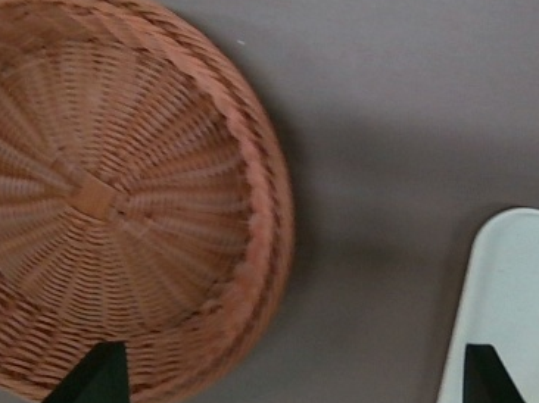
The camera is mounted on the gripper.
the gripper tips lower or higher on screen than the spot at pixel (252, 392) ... higher
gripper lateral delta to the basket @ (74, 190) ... left 180 mm
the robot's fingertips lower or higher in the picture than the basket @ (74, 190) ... lower
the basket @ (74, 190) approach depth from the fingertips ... 251 mm
